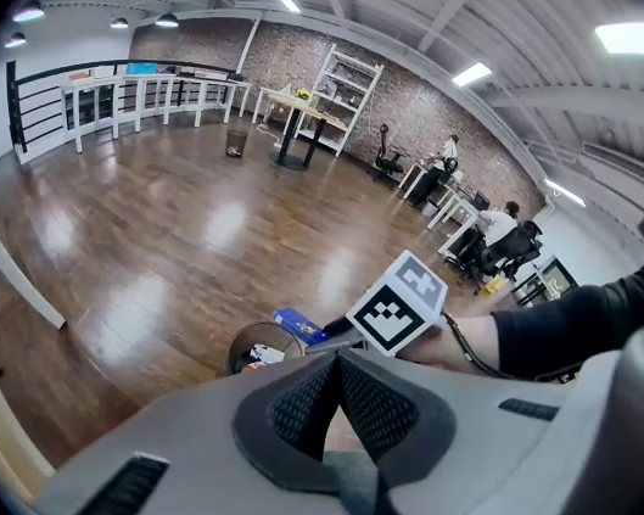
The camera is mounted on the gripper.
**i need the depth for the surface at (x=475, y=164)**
11.0 ft

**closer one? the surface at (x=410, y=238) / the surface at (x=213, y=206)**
the surface at (x=213, y=206)

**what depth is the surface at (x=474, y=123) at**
9.3 ft

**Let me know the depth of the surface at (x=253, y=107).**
11.2 ft

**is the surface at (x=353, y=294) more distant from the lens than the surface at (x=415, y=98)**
no

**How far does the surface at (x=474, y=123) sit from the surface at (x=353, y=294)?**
16.1 ft

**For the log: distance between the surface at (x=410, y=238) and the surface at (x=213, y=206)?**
7.1 ft

